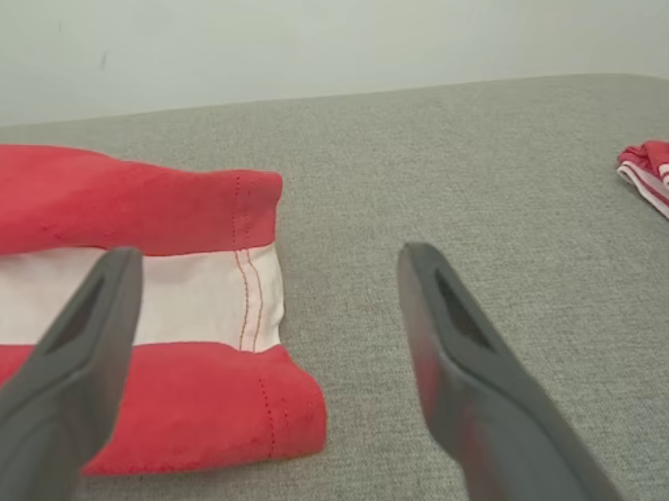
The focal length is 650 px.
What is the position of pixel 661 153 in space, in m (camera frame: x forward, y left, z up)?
(0.324, -0.160, 0.048)

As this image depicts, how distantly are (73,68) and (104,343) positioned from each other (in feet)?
1.97

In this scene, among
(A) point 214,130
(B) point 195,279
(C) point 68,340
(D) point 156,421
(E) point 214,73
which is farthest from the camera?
(E) point 214,73

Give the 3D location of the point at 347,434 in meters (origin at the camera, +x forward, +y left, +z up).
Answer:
(0.210, -0.004, -0.060)

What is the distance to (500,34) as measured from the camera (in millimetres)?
647

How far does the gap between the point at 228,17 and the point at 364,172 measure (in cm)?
33.4

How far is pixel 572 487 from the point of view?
6.8 centimetres

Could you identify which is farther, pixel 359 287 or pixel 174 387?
pixel 359 287

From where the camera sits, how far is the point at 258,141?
397 mm

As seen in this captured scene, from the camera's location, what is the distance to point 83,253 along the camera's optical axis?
230 mm

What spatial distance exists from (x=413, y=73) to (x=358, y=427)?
1.668 feet

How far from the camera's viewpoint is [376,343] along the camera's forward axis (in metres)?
0.24

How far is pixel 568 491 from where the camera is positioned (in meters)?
0.07

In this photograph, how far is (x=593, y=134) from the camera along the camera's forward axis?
1.296 ft

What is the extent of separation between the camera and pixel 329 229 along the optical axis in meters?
0.30

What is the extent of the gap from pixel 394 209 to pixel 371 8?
37.1cm

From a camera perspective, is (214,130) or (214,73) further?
(214,73)

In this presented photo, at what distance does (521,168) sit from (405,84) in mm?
334

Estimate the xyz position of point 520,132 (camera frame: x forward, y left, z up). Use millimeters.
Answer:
(396, -112, 72)

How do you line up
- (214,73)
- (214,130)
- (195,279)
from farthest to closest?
(214,73) → (214,130) → (195,279)

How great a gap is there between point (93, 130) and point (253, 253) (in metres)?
0.24

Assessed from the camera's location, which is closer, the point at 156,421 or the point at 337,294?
the point at 156,421

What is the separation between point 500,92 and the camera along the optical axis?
1.553ft
